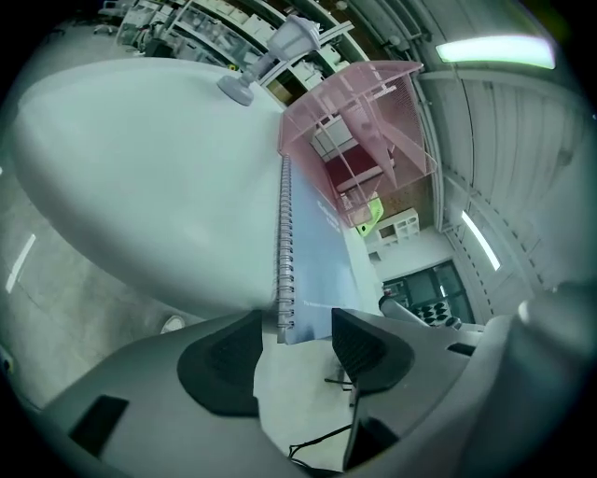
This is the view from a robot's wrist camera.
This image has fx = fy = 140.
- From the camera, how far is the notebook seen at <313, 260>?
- 156 millimetres
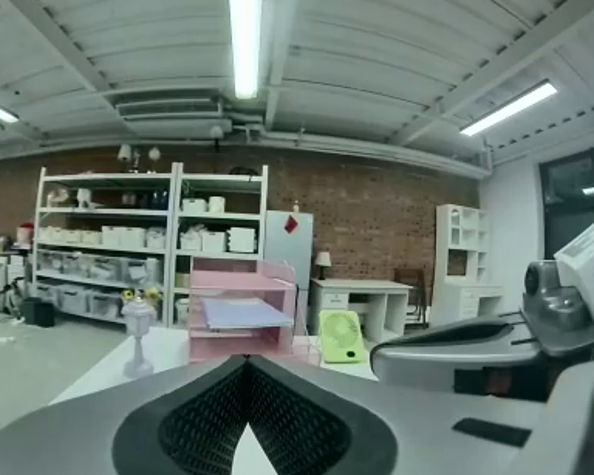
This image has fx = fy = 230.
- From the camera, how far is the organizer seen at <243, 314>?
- 524 millimetres
